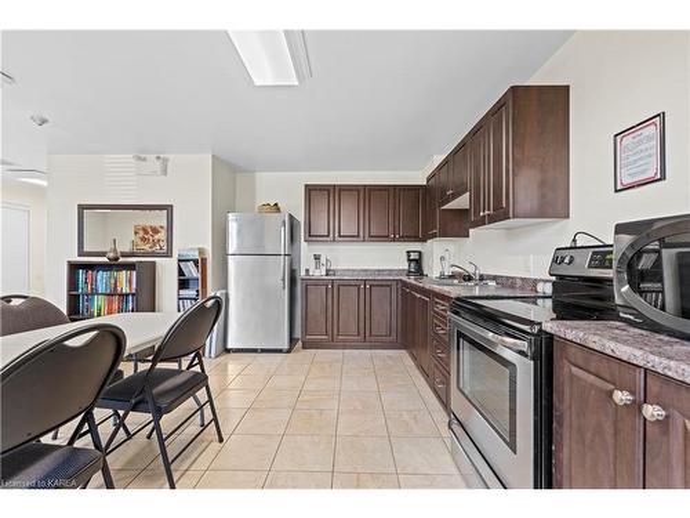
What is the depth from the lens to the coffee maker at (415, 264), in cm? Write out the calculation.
Opposite edges: (414, 249), (415, 276)
Actual span across the view ~ 37.4 cm
Span in the image = sqrt((415 - 414)**2 + (276 - 249)**2) = 27 px
Focal length ~ 340 px
Depth = focal length * actual span / span in the image = 340 * 37.4 / 27 = 471.0 cm
